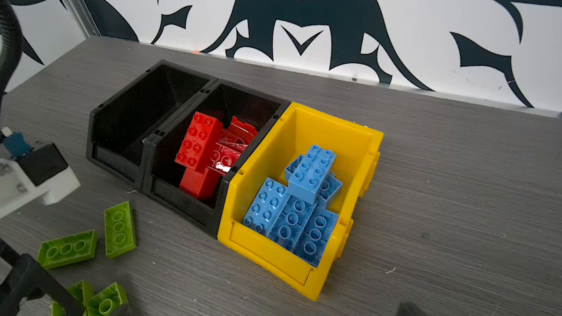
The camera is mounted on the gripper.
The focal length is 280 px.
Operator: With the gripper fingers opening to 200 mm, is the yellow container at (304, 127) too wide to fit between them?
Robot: No
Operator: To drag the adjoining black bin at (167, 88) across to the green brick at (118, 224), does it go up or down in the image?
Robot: Down
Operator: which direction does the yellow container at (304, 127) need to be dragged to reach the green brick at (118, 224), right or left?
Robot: Left
